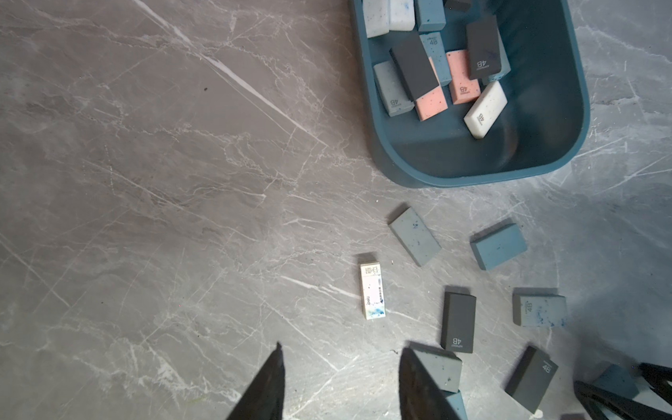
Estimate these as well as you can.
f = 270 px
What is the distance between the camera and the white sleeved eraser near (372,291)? About 0.218 m
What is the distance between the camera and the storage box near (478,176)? About 0.178 m
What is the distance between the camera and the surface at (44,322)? About 0.211 m
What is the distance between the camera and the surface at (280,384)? About 0.088 m
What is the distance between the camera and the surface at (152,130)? About 0.232 m
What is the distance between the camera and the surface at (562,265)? About 0.245 m
